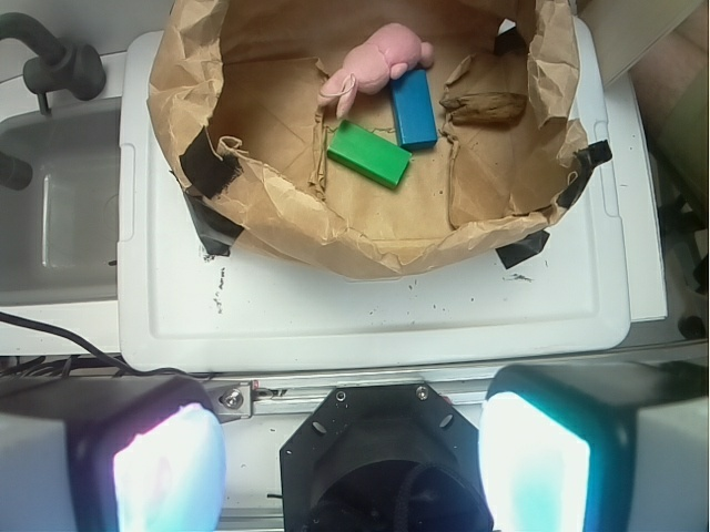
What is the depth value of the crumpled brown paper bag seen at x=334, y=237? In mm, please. 167 mm.
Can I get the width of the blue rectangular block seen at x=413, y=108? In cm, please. 3.1 cm.
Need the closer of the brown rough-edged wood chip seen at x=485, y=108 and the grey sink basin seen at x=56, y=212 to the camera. The brown rough-edged wood chip.
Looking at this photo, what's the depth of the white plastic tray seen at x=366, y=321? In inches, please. 11.3 in.
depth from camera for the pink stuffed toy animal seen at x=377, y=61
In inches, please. 10.4 in.
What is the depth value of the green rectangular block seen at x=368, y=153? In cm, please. 28.4 cm.
